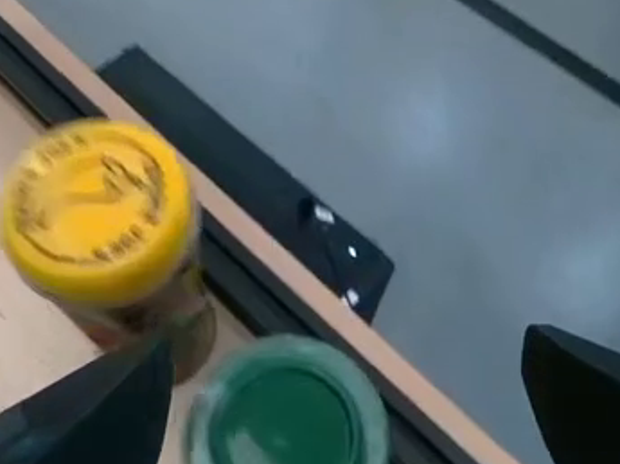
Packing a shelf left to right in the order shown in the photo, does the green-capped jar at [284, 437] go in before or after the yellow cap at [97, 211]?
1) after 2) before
1

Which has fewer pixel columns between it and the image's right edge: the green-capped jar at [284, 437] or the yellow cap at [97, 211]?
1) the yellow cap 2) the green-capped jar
2

